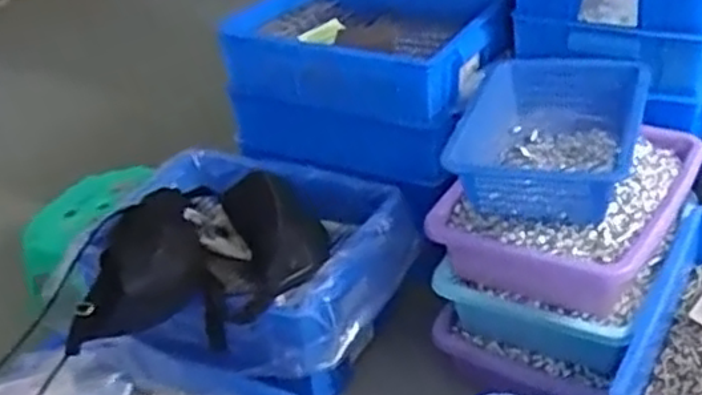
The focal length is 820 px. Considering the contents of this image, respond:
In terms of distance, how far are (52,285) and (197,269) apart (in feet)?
0.752

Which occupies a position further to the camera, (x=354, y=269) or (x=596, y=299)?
(x=354, y=269)

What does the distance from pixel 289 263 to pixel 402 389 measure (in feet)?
1.468

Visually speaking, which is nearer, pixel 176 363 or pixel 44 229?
pixel 176 363

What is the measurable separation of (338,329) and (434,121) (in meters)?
0.332

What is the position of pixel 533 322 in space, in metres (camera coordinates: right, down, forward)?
(0.246, 0.168, 1.090)

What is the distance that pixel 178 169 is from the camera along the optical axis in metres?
1.411

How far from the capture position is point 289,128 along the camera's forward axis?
1357 millimetres

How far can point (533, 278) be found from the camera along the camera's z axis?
3.425 ft

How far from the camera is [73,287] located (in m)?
1.227

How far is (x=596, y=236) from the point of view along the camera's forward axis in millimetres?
1007

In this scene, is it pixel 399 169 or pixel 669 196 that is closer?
pixel 669 196

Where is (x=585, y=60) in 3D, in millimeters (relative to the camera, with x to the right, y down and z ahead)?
(351, -205, 1194)

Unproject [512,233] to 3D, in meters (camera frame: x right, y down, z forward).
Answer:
(0.209, 0.046, 1.043)

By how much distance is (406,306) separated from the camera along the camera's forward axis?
1425 mm

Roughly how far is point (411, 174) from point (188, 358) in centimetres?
43.6

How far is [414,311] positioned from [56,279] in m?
0.578

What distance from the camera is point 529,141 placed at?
3.914 feet

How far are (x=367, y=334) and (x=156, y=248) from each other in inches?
13.44

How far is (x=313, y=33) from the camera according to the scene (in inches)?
53.61

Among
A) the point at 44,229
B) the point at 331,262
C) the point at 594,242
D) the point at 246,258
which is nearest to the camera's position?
the point at 594,242

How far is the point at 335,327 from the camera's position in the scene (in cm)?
109.9

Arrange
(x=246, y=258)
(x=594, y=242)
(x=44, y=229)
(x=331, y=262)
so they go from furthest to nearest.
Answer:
(x=44, y=229) > (x=246, y=258) > (x=331, y=262) > (x=594, y=242)
